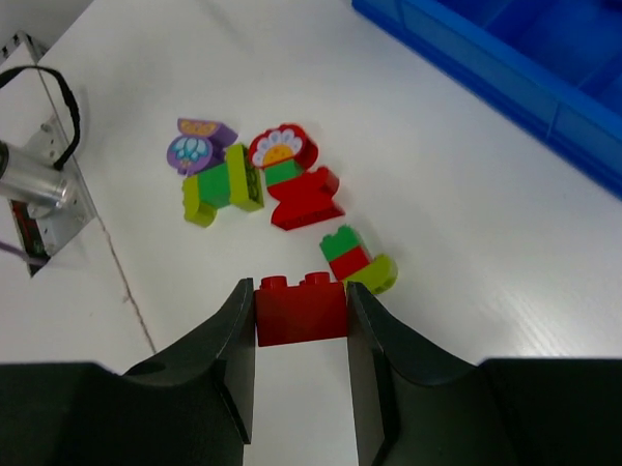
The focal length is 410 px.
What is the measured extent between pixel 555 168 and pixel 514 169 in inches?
1.15

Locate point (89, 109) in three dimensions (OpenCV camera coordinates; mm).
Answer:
(-316, -177, 577)

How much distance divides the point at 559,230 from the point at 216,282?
0.315 metres

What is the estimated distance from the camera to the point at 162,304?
1.457ft

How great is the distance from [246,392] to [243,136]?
1.251 feet

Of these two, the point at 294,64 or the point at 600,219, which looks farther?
the point at 294,64

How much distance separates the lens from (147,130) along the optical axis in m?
0.518

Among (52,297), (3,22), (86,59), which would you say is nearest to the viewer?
(52,297)

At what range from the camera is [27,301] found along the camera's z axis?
0.529 meters

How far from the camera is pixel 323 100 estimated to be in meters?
0.421

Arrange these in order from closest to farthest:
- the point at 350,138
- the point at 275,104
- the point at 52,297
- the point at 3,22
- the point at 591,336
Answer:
the point at 591,336
the point at 350,138
the point at 275,104
the point at 52,297
the point at 3,22

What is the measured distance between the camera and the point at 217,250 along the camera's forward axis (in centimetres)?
43.2

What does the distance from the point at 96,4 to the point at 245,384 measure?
729 mm

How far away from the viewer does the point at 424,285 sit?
0.340 meters

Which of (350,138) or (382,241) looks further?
(350,138)

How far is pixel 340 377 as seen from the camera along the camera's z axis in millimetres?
350

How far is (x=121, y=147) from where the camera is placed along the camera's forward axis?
1.740 feet

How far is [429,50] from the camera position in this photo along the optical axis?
1.204ft

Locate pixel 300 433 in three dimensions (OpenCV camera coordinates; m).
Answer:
(-0.010, 0.174, 0.353)

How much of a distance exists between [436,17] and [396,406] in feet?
1.004

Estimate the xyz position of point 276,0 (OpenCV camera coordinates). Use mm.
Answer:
(-41, -276, 480)

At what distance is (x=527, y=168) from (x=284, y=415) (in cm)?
29.5

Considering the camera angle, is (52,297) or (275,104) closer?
(275,104)
